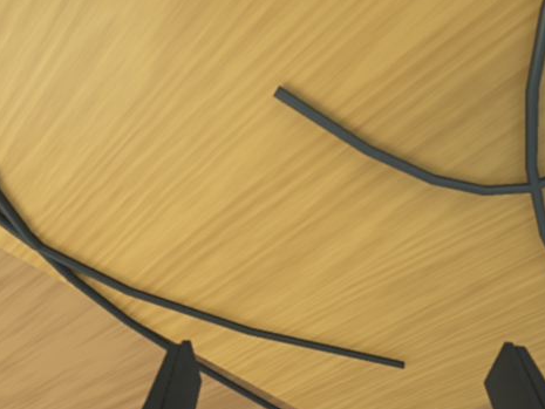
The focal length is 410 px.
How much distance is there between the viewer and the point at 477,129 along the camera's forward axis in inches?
5.49

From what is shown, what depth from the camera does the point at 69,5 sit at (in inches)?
5.12

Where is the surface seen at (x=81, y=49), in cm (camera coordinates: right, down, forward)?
(-5.9, -4.8, 13.8)

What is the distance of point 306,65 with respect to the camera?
0.133 metres

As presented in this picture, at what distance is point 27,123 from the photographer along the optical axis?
0.155 meters

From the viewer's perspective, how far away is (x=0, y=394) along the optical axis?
27.5 centimetres

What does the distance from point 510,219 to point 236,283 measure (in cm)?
12.5

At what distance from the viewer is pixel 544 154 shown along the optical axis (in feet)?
0.467

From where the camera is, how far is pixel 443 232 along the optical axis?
6.60 inches

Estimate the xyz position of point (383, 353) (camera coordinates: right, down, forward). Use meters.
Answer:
(0.063, 0.084, 0.221)

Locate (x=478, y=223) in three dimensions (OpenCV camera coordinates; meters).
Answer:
(0.087, 0.008, 0.163)

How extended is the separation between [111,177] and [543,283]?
196 mm

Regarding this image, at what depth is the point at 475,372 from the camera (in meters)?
0.226

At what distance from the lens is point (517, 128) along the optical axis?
0.451 feet
